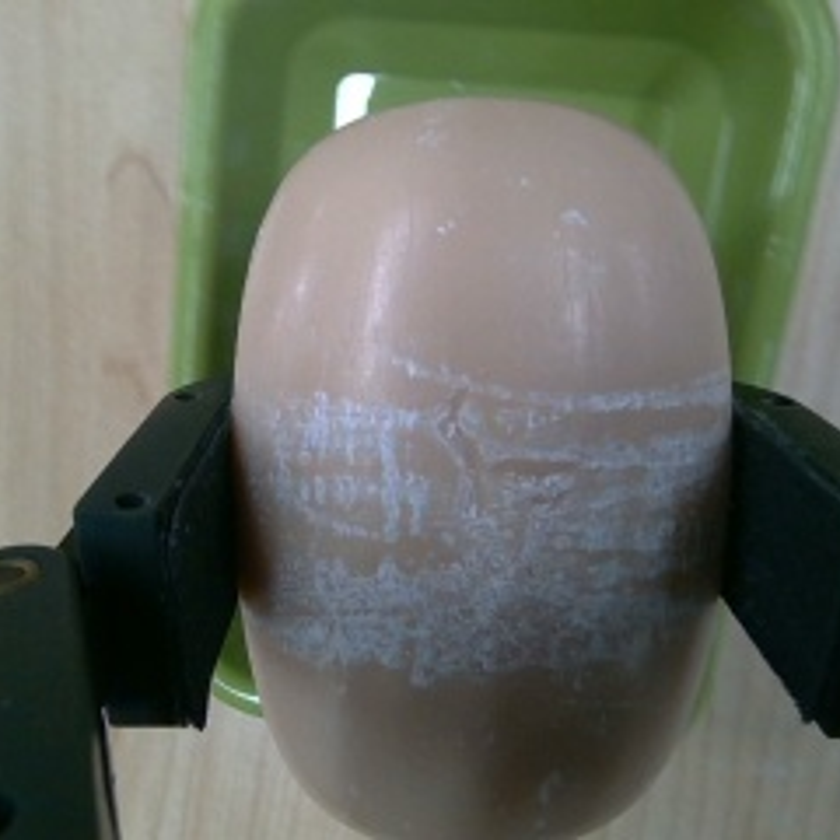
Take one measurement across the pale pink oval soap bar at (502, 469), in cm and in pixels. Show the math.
Actual size ≈ 4.8 cm
Edge pixels: (239, 469), (726, 469)
Size in pixels = 726 − 239 = 487 px
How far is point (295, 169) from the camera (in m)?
0.077
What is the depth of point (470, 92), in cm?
12.6
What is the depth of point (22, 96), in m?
0.150
